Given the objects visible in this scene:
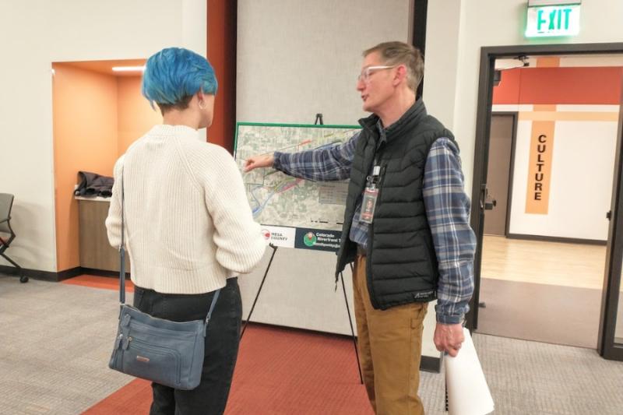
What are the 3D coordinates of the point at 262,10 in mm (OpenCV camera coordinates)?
(-341, -1380, 3283)

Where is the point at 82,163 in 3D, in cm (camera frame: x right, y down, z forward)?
(-244, -47, 500)

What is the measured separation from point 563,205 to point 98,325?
22.6 feet

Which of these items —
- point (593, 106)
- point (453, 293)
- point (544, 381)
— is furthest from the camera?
point (593, 106)

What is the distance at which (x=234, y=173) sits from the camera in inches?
50.3

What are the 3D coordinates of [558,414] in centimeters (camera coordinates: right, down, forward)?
(132, 110, 250)

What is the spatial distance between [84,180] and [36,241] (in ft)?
2.58

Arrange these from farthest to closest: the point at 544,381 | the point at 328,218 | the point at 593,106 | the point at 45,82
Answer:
the point at 593,106 > the point at 45,82 > the point at 544,381 > the point at 328,218

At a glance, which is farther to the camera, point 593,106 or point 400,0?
point 593,106

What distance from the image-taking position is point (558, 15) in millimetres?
3135

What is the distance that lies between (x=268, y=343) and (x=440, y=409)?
1.27 meters

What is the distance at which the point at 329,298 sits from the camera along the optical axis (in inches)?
134

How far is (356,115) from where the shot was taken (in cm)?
321

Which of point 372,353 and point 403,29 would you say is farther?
point 403,29

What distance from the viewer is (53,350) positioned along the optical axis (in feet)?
10.3

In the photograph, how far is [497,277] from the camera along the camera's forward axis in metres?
5.52

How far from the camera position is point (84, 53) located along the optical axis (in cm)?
445

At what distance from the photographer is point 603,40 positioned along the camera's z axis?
10.3 ft

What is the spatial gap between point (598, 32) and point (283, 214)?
248cm

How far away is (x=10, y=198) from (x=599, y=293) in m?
6.09

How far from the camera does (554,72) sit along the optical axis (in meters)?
7.36

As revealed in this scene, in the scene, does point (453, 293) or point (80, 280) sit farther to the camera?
point (80, 280)

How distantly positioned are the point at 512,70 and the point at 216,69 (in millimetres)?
5910
